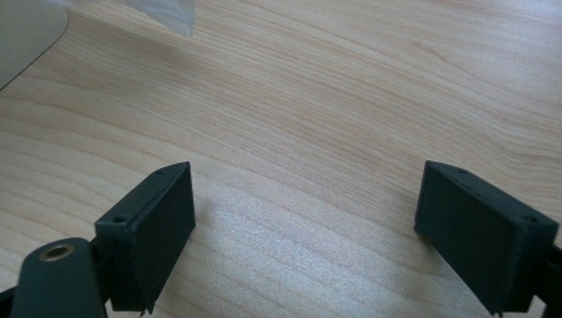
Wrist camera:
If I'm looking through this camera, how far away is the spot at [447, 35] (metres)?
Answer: 0.148
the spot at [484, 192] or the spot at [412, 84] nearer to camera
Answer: spot at [484, 192]
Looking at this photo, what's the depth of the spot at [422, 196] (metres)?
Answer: 0.084
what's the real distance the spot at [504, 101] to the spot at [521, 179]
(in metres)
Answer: 0.039
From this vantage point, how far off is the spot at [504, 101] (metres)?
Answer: 0.128
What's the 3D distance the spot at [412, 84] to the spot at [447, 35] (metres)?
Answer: 0.042
